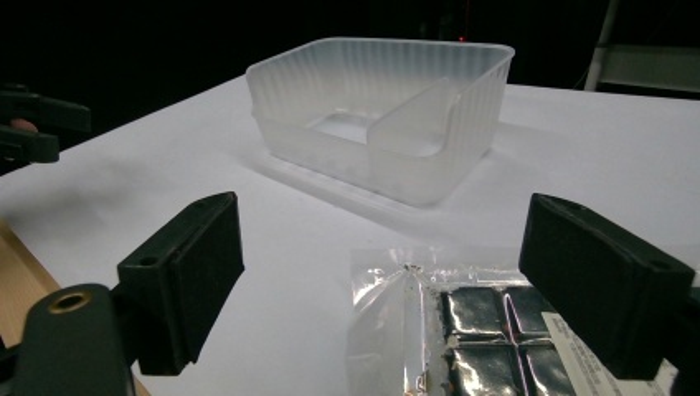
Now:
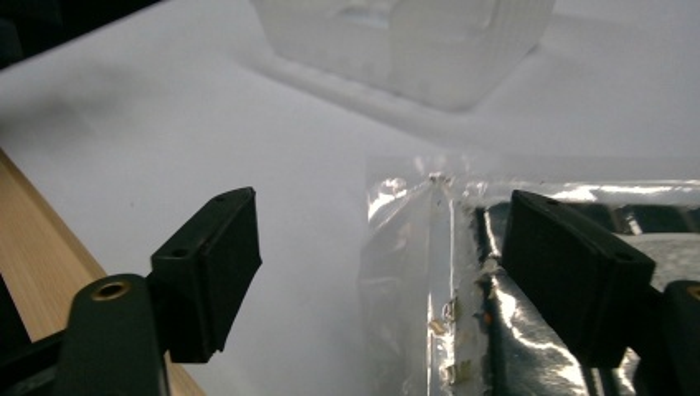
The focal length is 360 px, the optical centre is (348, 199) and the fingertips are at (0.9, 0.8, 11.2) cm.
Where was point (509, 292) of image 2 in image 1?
[468, 364]
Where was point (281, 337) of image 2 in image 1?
out of view
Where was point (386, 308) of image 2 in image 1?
[368, 381]
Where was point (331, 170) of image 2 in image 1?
[320, 261]
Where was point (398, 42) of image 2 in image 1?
[375, 152]
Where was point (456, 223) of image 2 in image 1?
[425, 305]
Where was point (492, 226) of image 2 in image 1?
[454, 308]
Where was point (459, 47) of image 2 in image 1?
[425, 159]
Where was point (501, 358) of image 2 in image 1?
out of view
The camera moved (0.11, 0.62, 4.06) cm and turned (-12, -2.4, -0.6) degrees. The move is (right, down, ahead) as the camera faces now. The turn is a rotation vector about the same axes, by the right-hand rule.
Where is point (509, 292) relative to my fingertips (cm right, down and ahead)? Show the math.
Same point in image 1: (468, 364)
Lens distortion: small
Without the rotation = (468, 364) rotated by (12, 2.4, 0.6) degrees = (475, 282)
Disparity in x = 475 - 509 = -34 px
Pixels from centre = 475 - 348 = 127 px
Depth = (focal length * move right - pixels from centre * move ahead) / disparity = (360 * 0.11 - 127 * 4.06) / (-34) = (39.6 - 515.62) / (-34) = -476.02 / (-34) = 14.0 cm
Right of the camera = (x - centre x) * depth / focal length = (509 - 348) * 14.0 / 360 = 6.3 cm
Down from the camera = (y - centre y) * depth / focal length = (292 - 199) * 14.0 / 360 = 3.6 cm
Offset = (right, down, depth) - fingertips = (6.3, 3.6, 14.0) - (0.9, 0.8, 11.2) = (5.4, 2.8, 2.8) cm
Between the fingers? no
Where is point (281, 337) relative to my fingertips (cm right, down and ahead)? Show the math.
Same point in image 1: out of view, so can't triangulate
Depth by eye ~ 15.8 cm
Right of the camera = (x - centre x) * depth / focal length = (281 - 348) * 15.8 / 360 = -2.9 cm
Down from the camera = (y - centre y) * depth / focal length = (337 - 199) * 15.8 / 360 = 6.1 cm
Offset = (right, down, depth) - fingertips = (-2.9, 6.1, 15.8) - (0.9, 0.8, 11.2) = (-3.8, 5.3, 4.6) cm
Between the fingers? no
